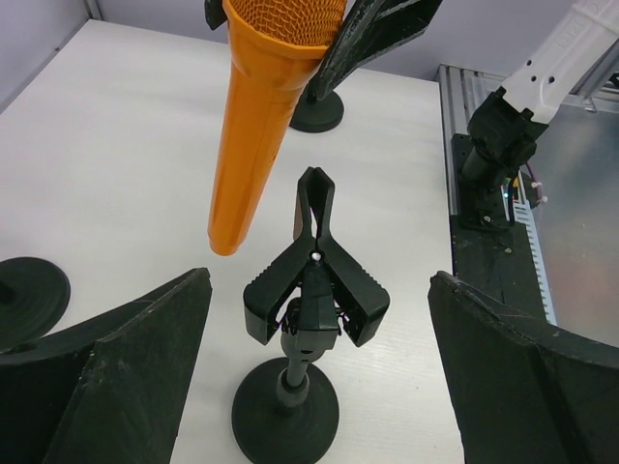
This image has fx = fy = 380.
* **the microphone seen at x=280, y=38 lateral offset from the gripper axis:** 14 mm to the left
* **the black clip stand seen at x=297, y=434 left/right from fingers:** 18 mm to the left
* **forward gap from the gripper tips along the tool axis to the microphone seen at x=280, y=38:** 63 mm
* **the black clip stand seen at x=297, y=434 depth from viewpoint:** 370 mm
